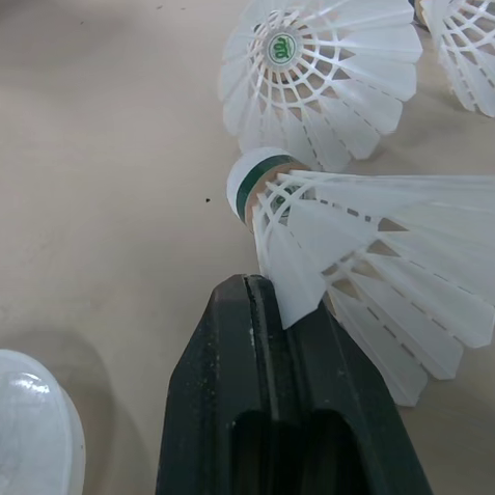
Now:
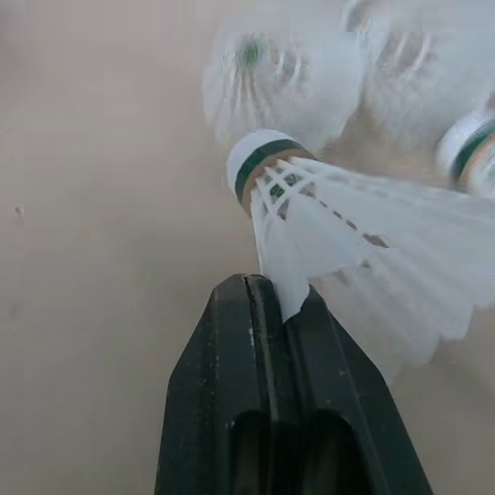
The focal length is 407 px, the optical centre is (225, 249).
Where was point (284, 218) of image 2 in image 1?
moved
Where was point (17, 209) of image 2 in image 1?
[205, 182]
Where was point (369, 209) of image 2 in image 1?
moved
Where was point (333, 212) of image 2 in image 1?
moved
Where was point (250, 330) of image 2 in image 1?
on the gripper
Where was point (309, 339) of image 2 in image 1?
on the gripper
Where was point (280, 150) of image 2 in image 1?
on the gripper
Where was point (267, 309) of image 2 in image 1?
on the gripper
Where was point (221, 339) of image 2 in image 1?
on the gripper
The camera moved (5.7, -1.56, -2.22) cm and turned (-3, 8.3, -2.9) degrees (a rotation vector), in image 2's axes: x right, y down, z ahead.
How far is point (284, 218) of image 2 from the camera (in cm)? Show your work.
Match in image 1: it moved, so can't triangulate
Estimated depth ~ 9.4 cm
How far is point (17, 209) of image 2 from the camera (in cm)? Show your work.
Match in image 1: (205, 182)
Lens distortion: small
Corrected for the turn = (205, 182) rotated by (3, -8.3, 2.9) degrees = (149, 156)
Shift in x = 149 - 17 = 132 px
Pixels from centre = 149 - 225 = -76 px
Depth = (focal length * move right - pixels from centre * move ahead) / shift = (407 * 5.7 - (-76) * (-2.22)) / 132 = (2319.9 - 168.72) / 132 = 2151.18 / 132 = 16.3 cm
